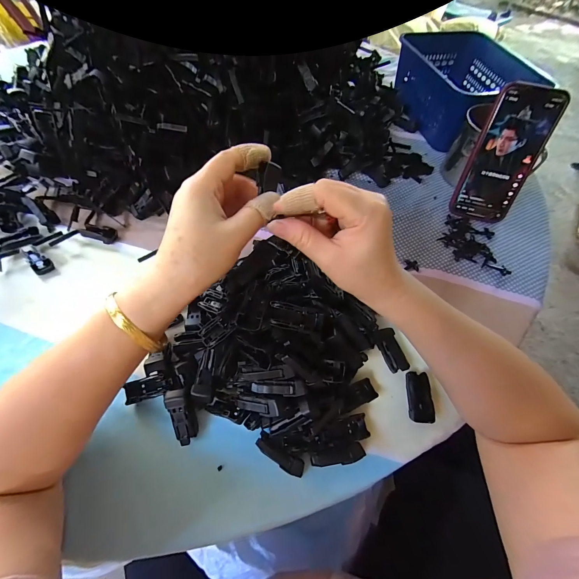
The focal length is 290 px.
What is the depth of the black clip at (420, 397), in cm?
28.6
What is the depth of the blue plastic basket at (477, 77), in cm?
53.0
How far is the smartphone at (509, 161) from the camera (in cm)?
38.2
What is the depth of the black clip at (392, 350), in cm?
30.3
